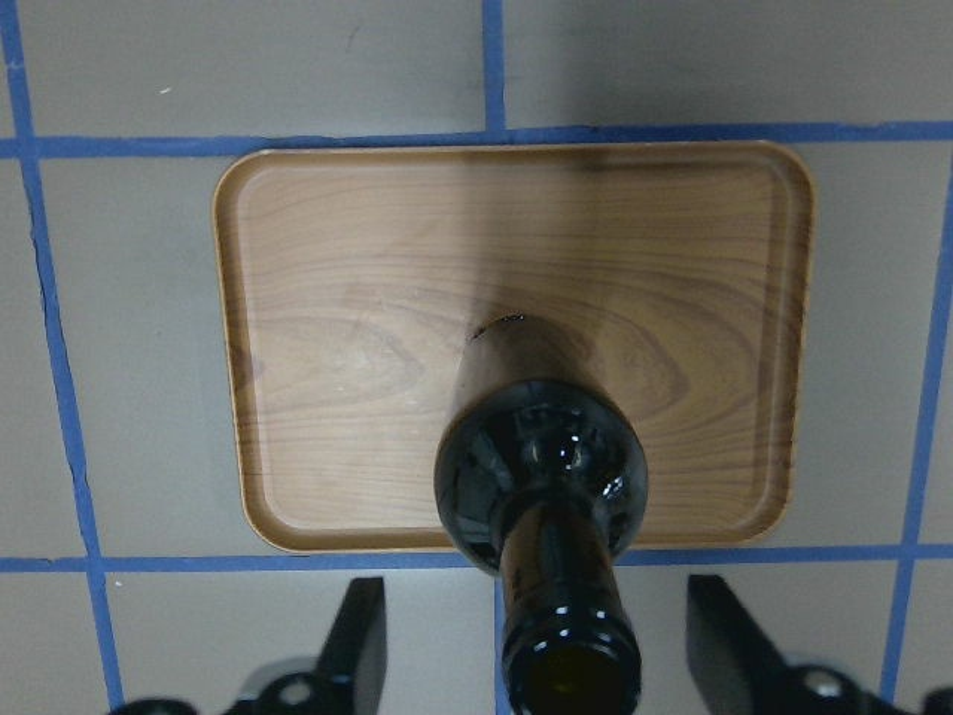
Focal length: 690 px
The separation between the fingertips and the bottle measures two inches.
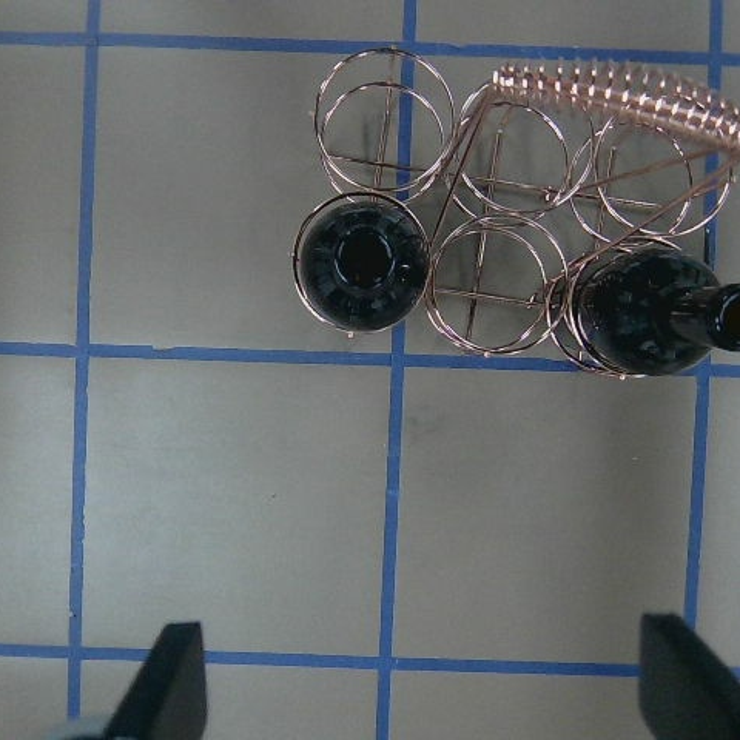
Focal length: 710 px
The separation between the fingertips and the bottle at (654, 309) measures eleven inches.
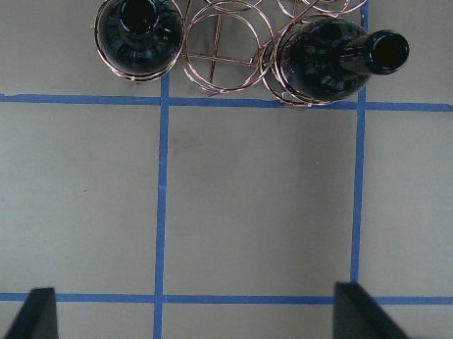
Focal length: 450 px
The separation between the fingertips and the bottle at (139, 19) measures seven inches.
